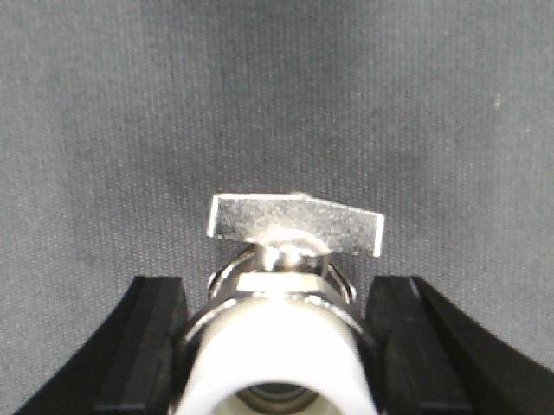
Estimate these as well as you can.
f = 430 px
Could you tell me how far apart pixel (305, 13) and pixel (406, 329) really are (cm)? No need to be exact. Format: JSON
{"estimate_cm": 14}
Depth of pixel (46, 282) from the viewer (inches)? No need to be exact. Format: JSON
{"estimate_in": 8}
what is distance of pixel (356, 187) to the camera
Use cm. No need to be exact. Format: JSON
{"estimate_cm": 19}
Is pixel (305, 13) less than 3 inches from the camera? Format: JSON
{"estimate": false}
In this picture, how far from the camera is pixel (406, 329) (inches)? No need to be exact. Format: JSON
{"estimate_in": 3}
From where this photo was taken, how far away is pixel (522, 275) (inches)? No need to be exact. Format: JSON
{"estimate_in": 7}
